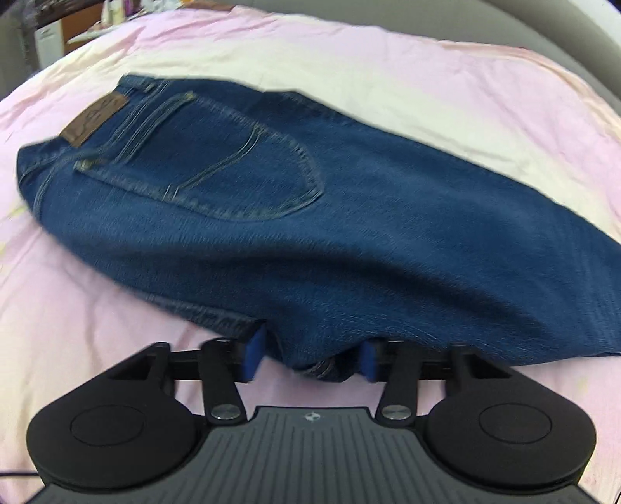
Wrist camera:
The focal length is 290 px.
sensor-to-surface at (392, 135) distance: 10.0 in
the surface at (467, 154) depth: 10.1 in
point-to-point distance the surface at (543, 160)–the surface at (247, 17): 30.7 in
